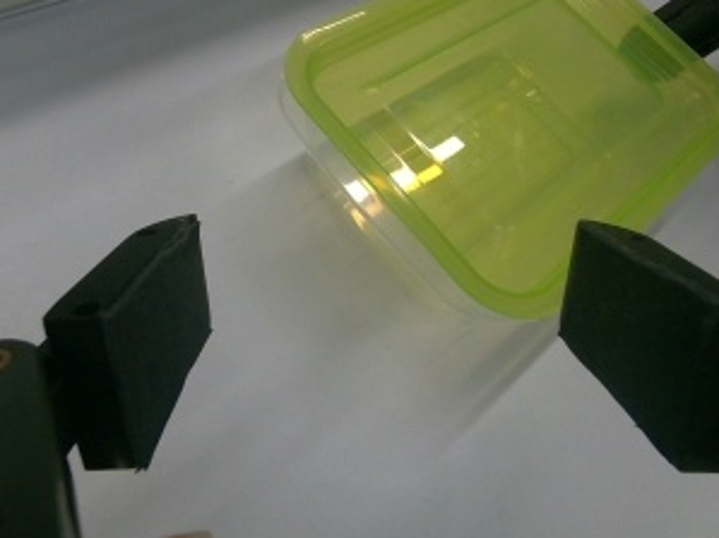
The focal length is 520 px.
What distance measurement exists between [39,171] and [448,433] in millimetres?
159

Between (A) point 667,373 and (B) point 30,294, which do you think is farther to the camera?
(B) point 30,294

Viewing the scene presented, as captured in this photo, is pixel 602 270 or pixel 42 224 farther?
pixel 42 224

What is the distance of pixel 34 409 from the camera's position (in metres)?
0.061

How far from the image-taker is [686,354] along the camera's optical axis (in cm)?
7.7

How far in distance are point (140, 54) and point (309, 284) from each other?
0.368ft

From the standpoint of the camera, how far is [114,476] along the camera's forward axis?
14.1 centimetres

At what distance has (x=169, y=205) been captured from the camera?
17.7 cm

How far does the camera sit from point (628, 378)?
8.9 cm

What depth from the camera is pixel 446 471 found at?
0.165 metres

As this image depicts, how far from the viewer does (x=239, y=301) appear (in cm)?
16.9

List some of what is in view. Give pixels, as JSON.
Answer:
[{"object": "yellow-green lid", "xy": [515, 121]}]

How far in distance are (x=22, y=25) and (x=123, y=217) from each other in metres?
0.089

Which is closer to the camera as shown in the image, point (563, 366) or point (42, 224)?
point (42, 224)

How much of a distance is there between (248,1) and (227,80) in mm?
45

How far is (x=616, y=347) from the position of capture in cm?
9.1

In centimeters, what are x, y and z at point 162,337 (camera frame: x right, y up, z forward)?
(-3.2, -1.1, 8.4)

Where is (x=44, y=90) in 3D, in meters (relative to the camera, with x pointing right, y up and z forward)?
(-0.112, 0.064, 0.182)
